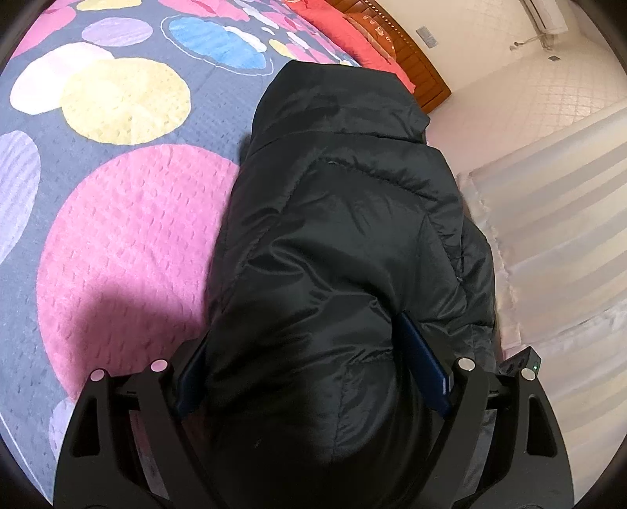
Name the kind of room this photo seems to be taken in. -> It looks like a bedroom.
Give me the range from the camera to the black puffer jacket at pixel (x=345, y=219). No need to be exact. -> The depth is 10 cm.
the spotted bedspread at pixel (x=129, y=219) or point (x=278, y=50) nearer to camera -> The closer one is the spotted bedspread at pixel (x=129, y=219).
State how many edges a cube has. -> A cube has twelve edges.
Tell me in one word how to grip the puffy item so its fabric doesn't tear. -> Gently
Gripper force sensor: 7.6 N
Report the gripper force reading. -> 7.6 N
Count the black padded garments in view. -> There is one black padded garment.
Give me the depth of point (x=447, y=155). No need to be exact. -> Roughly 118 cm from the viewpoint.
